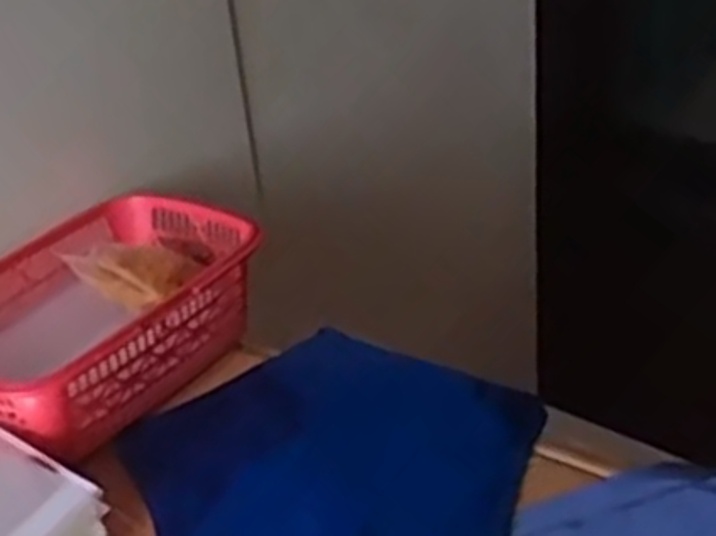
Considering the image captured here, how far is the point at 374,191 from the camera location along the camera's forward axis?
1445mm

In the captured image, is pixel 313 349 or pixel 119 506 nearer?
pixel 119 506

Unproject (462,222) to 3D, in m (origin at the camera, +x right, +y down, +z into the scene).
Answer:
(0.134, -0.058, 1.504)

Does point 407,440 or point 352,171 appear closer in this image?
point 407,440

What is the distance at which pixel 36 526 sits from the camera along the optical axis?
611mm

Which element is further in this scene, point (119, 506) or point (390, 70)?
point (390, 70)

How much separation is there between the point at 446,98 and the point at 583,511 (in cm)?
82.9

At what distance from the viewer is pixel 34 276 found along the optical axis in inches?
31.11

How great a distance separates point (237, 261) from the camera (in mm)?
756

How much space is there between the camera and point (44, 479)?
629 mm

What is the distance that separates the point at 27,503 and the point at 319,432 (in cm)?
17.6

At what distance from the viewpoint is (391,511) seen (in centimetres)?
64.1

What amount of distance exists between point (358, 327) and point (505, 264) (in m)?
0.21

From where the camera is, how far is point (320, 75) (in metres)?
1.34

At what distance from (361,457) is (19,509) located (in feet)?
0.65

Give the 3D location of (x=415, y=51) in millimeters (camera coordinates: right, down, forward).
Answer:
(65, -244, 1330)

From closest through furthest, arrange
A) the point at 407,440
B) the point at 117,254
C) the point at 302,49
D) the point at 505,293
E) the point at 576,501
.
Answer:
the point at 576,501 → the point at 407,440 → the point at 117,254 → the point at 302,49 → the point at 505,293

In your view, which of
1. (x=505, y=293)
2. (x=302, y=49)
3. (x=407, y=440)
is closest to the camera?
(x=407, y=440)

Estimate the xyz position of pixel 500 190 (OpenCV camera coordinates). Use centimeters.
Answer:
(18.0, -9.8, 149.0)

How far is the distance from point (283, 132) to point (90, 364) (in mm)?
750

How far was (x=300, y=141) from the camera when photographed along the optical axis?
1388 millimetres

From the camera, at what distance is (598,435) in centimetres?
132.1

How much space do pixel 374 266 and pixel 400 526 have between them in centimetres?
88.0
